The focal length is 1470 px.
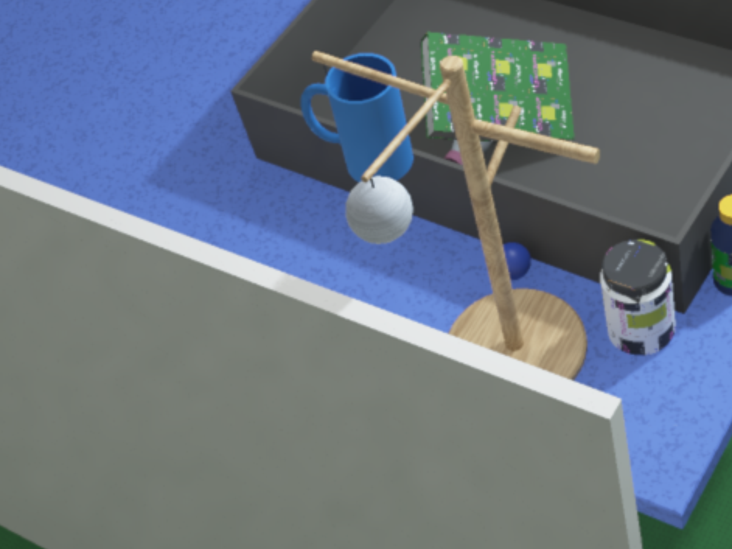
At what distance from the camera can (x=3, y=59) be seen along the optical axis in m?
2.123

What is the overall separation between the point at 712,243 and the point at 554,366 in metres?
0.213

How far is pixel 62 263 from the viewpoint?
59.50 inches

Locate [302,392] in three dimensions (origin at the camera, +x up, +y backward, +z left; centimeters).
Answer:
(-11.4, -142.5, 6.1)

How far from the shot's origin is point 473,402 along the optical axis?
1238 mm

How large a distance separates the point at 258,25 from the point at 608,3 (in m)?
0.489

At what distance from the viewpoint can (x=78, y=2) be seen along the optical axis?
2.171m

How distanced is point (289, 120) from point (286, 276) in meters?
0.511

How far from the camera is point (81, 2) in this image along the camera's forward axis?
2.170 meters

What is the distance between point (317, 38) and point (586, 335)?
563 millimetres

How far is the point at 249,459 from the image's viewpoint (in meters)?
1.655

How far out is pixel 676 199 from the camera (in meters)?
1.694

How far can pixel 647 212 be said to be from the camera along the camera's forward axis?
1.692 m

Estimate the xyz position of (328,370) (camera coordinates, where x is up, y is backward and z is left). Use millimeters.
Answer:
(-88, -1352, 34)

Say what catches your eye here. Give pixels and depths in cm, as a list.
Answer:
- mug (362, 118): 137.7 cm
- book (502, 83): 174.9 cm
- ball (378, 210): 121.6 cm
